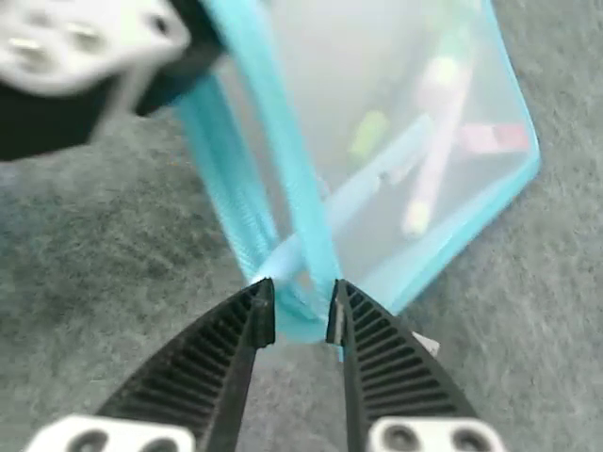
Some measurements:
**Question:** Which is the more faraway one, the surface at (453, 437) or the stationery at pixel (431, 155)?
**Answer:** The stationery at pixel (431, 155) is further away.

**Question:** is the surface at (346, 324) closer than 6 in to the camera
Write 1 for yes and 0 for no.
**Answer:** 1

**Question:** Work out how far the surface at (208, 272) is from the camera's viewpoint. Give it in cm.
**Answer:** That's 21.7 cm.

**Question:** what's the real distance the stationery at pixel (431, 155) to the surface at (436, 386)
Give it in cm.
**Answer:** About 17.4 cm apart.

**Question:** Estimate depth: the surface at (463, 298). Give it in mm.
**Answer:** I'd estimate 246 mm.

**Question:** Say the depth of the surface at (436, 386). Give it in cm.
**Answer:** Depth: 8.8 cm.

